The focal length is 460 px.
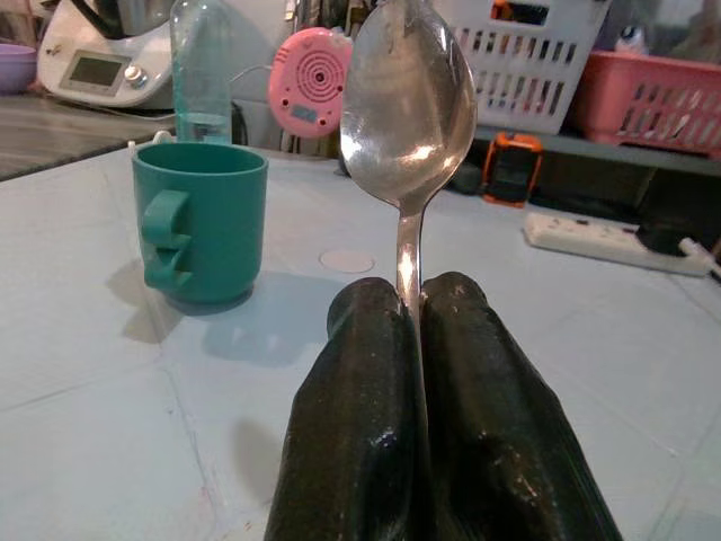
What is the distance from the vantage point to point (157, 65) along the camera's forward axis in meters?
0.809

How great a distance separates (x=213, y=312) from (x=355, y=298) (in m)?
0.233

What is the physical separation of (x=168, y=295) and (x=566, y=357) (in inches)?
10.60

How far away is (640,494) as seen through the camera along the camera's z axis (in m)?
0.211

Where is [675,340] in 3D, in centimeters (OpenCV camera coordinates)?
(23.5, 5.7, 34.4)

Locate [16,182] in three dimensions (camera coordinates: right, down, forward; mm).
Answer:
(-356, -86, 469)

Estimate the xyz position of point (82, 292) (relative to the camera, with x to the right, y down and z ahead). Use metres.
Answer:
(-0.182, 0.018, 0.297)

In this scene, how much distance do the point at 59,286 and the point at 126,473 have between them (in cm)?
17.1

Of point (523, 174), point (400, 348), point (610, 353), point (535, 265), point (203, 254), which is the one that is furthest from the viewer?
point (523, 174)

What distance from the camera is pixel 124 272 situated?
0.327 meters

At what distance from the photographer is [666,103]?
639 millimetres

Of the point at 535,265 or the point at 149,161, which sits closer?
the point at 149,161

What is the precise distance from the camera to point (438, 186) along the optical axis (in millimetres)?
120

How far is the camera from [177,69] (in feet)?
1.785

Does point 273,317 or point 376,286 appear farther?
point 273,317

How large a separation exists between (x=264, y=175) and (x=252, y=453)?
160 millimetres

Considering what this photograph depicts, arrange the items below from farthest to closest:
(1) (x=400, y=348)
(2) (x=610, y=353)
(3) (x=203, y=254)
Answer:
(2) (x=610, y=353)
(3) (x=203, y=254)
(1) (x=400, y=348)

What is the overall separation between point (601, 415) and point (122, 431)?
0.248 m

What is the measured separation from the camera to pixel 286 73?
25.15 inches

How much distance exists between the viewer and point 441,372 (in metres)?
0.069

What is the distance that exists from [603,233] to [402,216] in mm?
447

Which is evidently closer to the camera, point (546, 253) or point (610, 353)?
point (610, 353)

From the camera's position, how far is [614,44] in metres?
0.680
